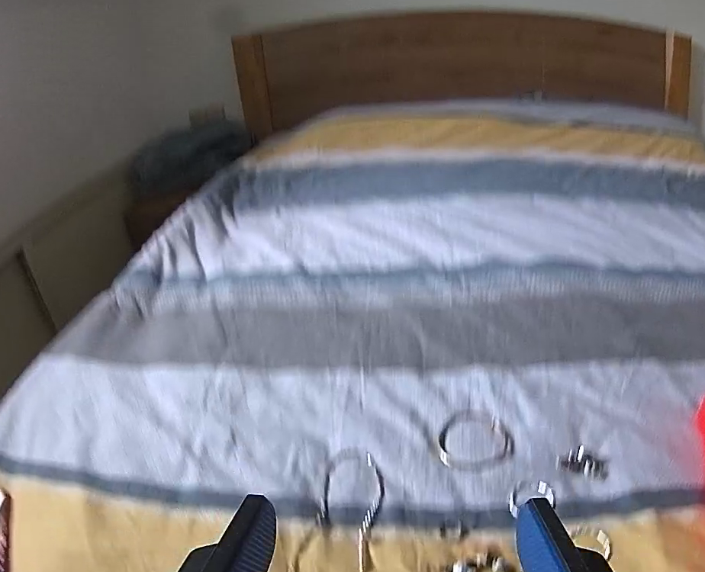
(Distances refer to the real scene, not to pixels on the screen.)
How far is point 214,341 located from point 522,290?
0.430 meters

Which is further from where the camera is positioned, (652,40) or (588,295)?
(652,40)

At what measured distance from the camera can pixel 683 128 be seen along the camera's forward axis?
1353 millimetres

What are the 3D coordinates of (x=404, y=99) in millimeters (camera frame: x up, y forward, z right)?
(741, 1743, 184)

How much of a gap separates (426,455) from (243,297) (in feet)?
1.347

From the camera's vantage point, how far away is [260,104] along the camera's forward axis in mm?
1823

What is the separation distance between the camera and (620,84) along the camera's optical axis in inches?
61.21

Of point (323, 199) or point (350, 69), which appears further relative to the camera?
point (350, 69)

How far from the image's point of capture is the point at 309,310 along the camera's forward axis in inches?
26.03

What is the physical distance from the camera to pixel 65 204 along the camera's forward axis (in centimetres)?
139.2

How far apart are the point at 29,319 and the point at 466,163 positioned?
4.492 ft

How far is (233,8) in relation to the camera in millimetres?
1655

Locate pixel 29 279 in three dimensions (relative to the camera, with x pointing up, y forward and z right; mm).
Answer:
(77, 1228, -1012)

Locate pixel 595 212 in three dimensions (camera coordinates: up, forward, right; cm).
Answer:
(17.3, 88.1, 49.5)

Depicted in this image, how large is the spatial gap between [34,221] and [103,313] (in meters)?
0.847

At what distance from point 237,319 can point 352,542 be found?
0.395 meters

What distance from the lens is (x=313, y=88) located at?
1.774 m

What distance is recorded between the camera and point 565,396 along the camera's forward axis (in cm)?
44.6

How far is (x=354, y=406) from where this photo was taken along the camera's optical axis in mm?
481

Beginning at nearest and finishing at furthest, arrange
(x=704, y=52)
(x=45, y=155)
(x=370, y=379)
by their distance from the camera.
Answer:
(x=370, y=379)
(x=45, y=155)
(x=704, y=52)

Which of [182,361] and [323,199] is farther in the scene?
[323,199]

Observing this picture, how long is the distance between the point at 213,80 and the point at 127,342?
1.554 m

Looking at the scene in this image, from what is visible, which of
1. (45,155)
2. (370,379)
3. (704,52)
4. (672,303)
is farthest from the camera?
(704,52)
